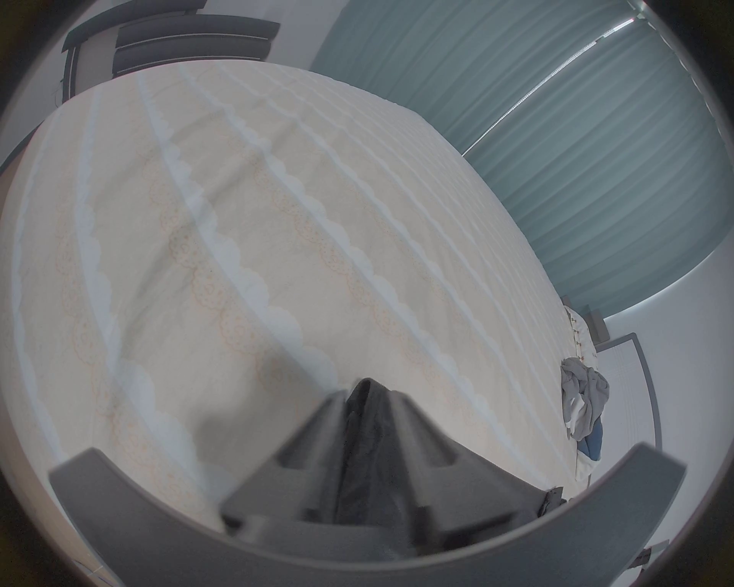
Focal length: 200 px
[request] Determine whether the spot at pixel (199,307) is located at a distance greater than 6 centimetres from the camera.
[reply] yes
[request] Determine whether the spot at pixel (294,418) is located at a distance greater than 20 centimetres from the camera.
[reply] no
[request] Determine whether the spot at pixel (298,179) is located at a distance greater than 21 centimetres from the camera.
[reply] no
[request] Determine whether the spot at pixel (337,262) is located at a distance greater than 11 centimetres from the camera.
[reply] yes
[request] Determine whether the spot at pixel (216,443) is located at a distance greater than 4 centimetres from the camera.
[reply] yes
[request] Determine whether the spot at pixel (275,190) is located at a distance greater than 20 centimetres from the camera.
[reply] no
